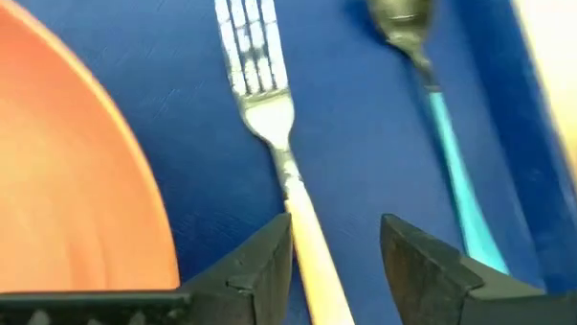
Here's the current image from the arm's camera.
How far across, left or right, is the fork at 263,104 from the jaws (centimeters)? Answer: 3.2 cm left.
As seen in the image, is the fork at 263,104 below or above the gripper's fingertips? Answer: Above.
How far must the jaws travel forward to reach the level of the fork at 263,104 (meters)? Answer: Approximately 0.058 m.
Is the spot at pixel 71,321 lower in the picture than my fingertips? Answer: Yes.
